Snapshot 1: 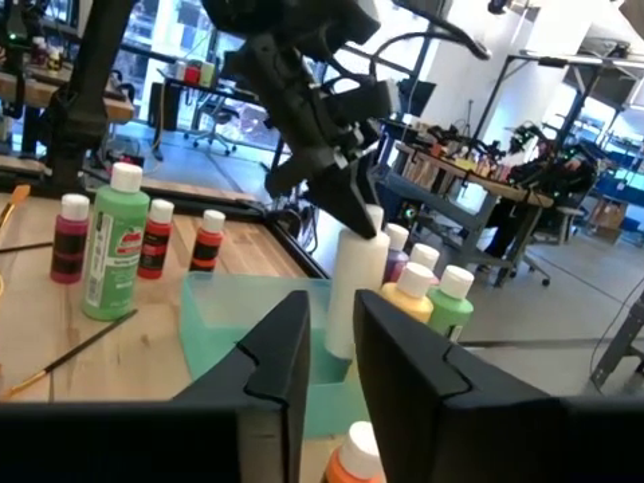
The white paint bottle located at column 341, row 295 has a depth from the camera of forty-four centimetres.
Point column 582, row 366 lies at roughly two hundred seventy-seven centimetres from the camera.
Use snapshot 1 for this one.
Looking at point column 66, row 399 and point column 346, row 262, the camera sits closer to point column 66, row 399.
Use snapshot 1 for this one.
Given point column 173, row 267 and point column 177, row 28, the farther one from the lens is point column 177, row 28.
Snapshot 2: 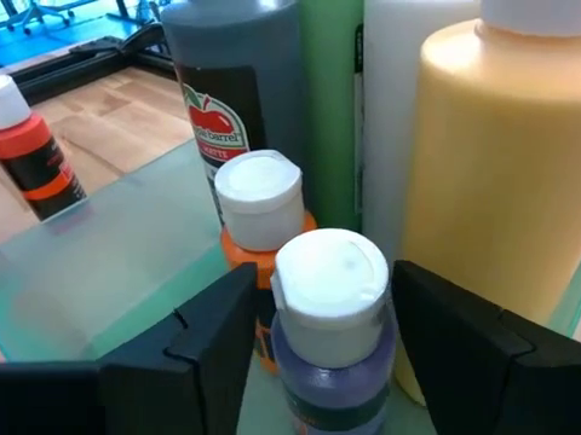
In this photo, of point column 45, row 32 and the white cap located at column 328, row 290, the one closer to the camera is the white cap located at column 328, row 290.
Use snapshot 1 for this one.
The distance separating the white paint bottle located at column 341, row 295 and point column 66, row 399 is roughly twenty-six centimetres.
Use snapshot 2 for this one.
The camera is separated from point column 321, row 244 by nine centimetres.
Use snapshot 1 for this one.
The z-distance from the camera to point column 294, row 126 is thirty-nine centimetres.
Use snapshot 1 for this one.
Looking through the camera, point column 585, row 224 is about five hundred fifty-eight centimetres away.
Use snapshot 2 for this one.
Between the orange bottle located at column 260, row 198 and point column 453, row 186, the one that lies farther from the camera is the orange bottle located at column 260, row 198.
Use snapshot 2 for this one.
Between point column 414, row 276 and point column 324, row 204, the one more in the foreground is point column 414, row 276.
